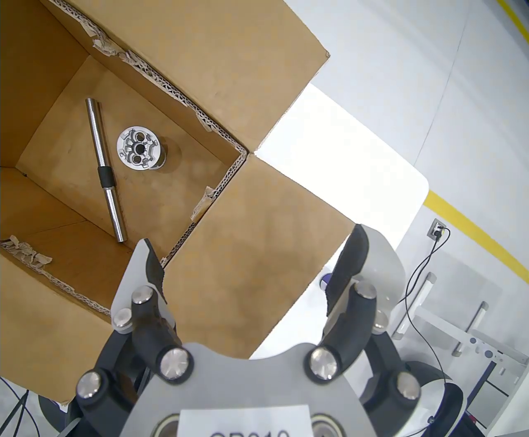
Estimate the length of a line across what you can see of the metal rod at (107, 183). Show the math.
Real size: about 23.2 cm
Edge pixels: (90, 98), (120, 242)
Size in pixels = sqrt((120 - 90)^2 + (242 - 98)^2) = 147 px
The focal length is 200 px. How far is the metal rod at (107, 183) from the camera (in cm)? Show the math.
Distance = focal length * real size / size in pixels = 200 * 23.2 / 147 = 31.6 cm
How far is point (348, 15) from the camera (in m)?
0.92
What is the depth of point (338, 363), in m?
0.06
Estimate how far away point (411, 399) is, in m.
0.06
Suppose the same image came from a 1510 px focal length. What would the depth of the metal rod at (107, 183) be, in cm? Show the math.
Distance = focal length * real size / size in pixels = 1510 * 23.2 / 147 = 238.3 cm
